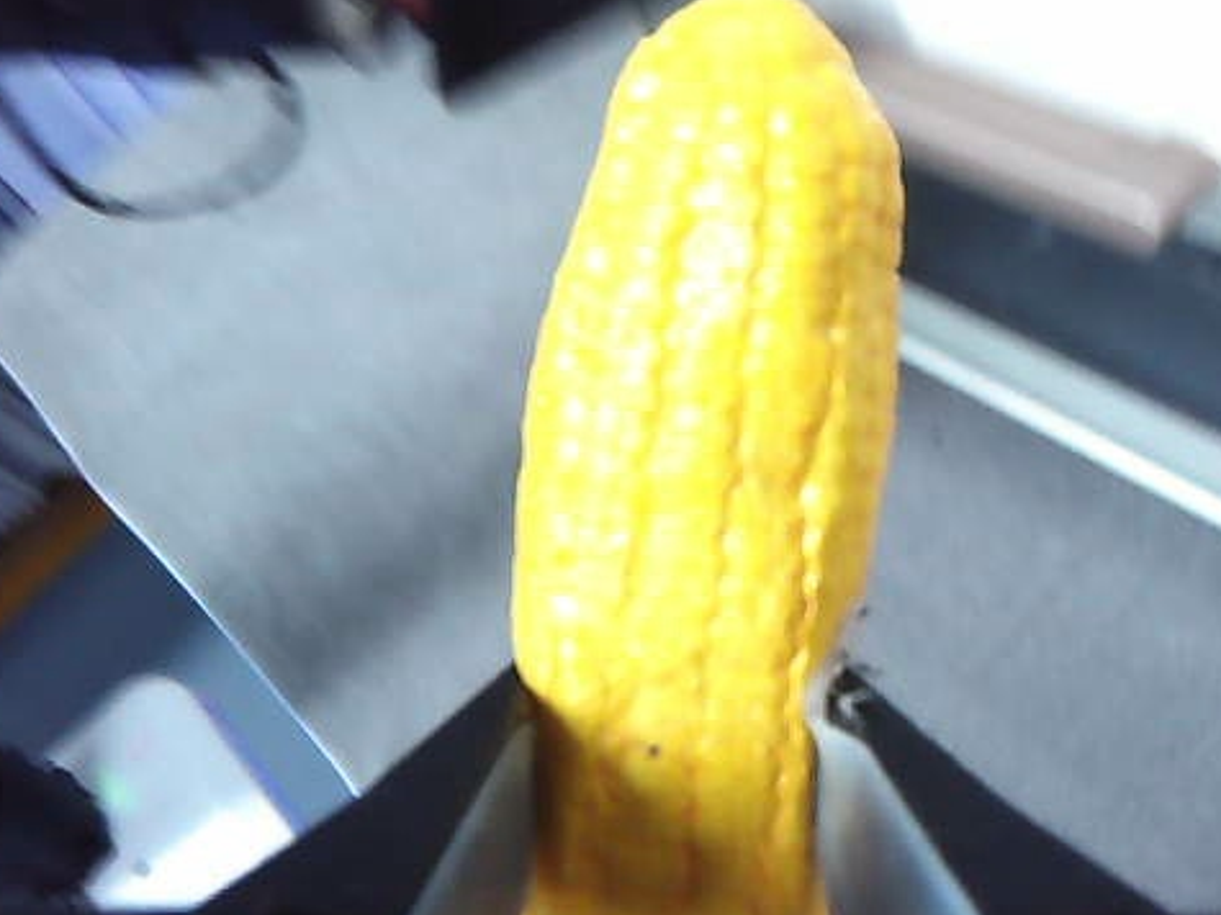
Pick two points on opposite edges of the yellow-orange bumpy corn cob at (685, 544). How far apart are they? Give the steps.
Physical size ≈ 3.6 cm
Edges: (515, 523), (867, 567)
Size in pixels = √((867 - 515)² + (567 - 523)²) = 355 px
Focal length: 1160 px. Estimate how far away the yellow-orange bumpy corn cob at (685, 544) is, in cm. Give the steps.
Distance = focal length · physical size / size in pixels = 1160 · 3.6 / 355 = 11.8 cm
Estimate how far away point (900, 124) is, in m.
0.296
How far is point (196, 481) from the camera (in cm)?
57.8
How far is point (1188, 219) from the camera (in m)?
0.282
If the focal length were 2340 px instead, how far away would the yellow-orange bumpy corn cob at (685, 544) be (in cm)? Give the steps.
Distance = focal length · physical size / size in pixels = 2340 · 3.6 / 355 = 23.7 cm
